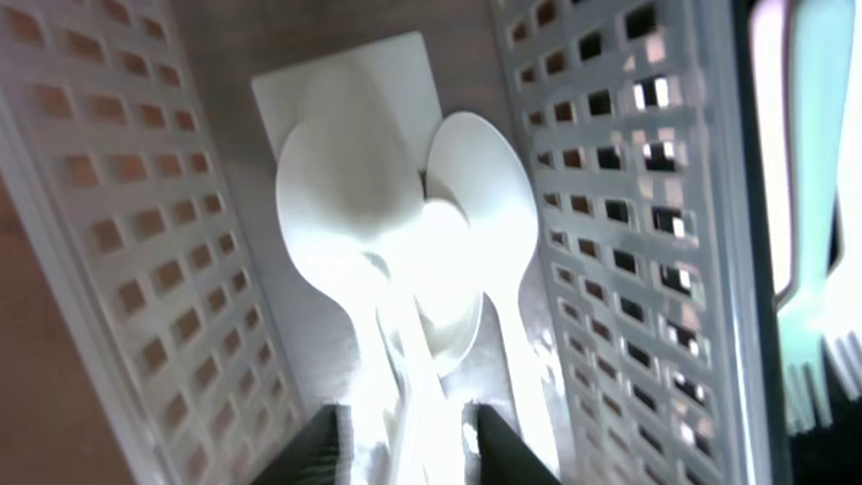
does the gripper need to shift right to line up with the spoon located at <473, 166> Yes.
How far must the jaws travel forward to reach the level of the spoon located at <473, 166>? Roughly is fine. Approximately 10 centimetres.
